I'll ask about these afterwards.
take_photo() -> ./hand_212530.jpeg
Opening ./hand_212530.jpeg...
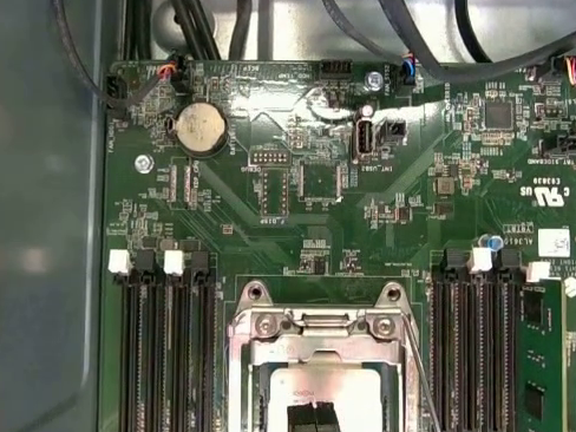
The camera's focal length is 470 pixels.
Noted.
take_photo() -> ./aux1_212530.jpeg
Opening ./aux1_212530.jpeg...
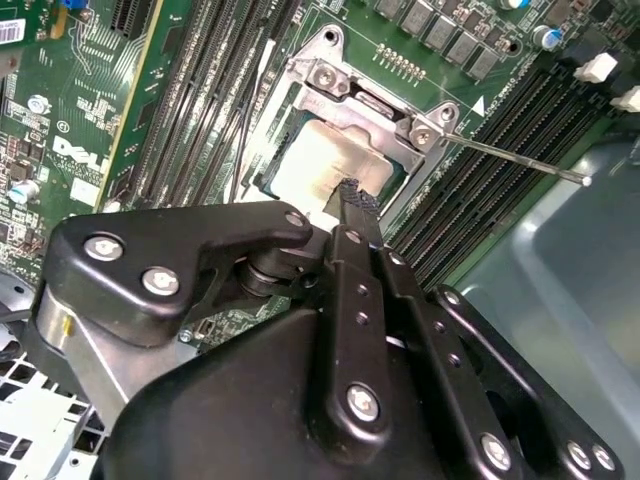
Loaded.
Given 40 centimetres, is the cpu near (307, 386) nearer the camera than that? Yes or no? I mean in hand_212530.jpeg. yes
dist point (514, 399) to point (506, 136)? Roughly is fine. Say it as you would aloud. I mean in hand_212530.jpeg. eleven centimetres
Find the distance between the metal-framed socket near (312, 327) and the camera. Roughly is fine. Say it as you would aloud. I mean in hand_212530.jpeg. eighteen centimetres
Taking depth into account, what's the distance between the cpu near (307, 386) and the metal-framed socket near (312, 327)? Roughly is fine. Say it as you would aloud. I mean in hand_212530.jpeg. two centimetres
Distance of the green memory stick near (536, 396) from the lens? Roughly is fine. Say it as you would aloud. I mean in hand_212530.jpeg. seventeen centimetres
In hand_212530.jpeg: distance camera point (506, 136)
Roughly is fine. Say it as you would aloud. nineteen centimetres
